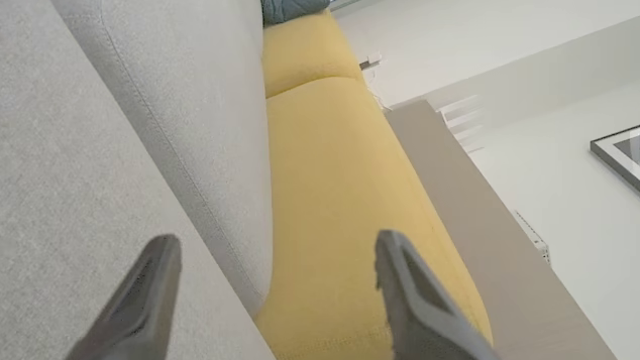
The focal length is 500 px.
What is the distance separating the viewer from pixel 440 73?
2.172 meters

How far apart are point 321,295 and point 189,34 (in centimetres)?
48.9

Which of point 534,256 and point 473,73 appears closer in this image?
point 534,256

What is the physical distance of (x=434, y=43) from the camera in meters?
2.459

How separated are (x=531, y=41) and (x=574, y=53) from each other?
0.172m

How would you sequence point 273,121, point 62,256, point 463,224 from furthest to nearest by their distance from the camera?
1. point 273,121
2. point 463,224
3. point 62,256

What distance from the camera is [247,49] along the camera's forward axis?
4.598 feet

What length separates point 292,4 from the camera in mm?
2400

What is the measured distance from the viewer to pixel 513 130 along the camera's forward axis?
215.2cm

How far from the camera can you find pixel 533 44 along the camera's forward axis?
2105mm

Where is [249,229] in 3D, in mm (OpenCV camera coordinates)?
(-112, 79, 779)

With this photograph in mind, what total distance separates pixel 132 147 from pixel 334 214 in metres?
0.669

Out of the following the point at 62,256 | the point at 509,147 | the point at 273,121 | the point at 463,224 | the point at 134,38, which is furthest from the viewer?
the point at 509,147

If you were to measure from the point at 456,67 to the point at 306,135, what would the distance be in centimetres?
105.3

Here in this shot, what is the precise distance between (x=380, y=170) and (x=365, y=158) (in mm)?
67

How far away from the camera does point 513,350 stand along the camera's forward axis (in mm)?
1028

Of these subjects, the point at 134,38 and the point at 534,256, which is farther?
the point at 534,256

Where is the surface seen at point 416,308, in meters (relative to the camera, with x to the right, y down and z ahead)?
(0.016, 0.022, 0.083)

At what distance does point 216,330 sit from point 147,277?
14.01 inches

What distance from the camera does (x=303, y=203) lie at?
3.644 feet

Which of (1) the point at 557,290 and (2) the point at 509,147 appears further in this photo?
(2) the point at 509,147

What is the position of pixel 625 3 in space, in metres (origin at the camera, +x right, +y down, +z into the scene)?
(1.254, -0.727, 2.150)

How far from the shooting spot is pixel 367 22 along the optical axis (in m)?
3.065
